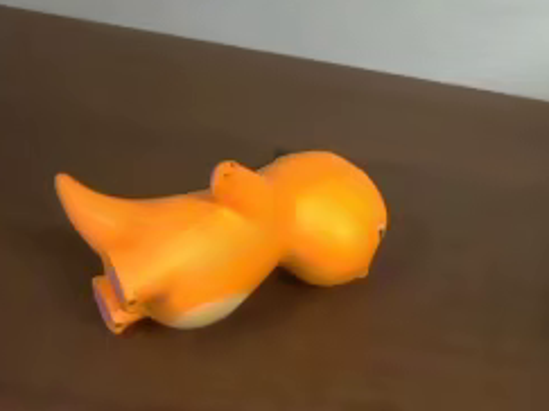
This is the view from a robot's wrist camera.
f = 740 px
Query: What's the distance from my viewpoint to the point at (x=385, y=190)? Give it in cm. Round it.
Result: The camera is 46 cm from the point at (x=385, y=190).
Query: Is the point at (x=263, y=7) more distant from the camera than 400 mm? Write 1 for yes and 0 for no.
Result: 1
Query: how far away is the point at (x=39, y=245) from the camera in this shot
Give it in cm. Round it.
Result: The depth is 41 cm.
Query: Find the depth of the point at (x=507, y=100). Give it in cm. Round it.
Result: I'd estimate 59 cm.
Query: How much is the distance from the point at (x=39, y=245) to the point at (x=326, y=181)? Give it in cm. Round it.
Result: That's roughly 15 cm.
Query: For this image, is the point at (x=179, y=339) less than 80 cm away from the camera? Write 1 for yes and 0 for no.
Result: 1
